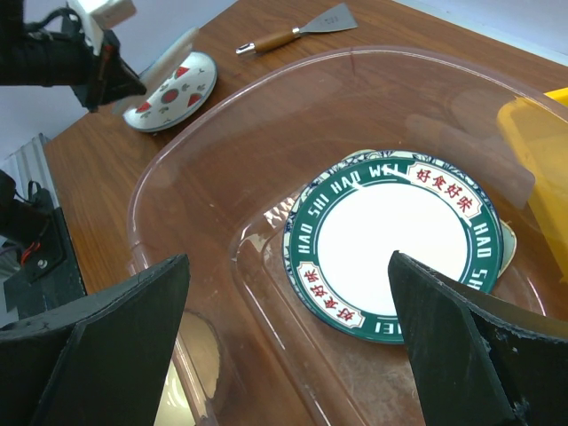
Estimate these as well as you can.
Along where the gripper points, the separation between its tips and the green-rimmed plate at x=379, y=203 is 17.4 cm.
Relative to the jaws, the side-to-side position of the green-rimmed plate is 9.7 cm to the right.
